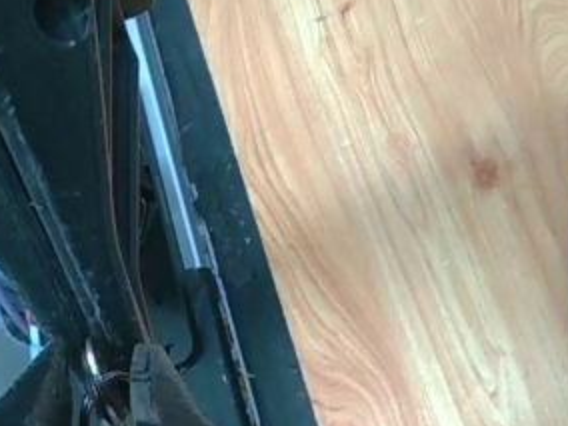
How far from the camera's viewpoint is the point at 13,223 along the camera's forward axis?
0.431ft

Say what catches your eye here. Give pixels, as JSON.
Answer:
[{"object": "ring", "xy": [107, 413]}]

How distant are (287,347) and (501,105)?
0.508 ft

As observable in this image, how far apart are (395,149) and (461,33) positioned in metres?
0.065

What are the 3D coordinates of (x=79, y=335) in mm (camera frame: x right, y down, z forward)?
(-36, 21, 145)

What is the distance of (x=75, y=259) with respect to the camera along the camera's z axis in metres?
0.137

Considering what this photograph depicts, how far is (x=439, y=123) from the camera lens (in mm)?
434

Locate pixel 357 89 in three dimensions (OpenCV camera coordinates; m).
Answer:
(0.036, -0.064, 0.465)

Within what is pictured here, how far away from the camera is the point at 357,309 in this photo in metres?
0.422

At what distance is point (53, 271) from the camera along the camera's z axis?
13.8 centimetres

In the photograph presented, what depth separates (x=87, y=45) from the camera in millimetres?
122

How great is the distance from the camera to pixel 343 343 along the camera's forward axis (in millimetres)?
420

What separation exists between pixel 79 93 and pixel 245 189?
0.354 metres

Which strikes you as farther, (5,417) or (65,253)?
(65,253)

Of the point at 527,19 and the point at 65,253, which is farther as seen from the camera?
the point at 527,19

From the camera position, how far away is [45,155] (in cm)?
12.7

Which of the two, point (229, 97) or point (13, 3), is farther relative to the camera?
point (229, 97)

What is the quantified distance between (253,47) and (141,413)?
0.421 meters
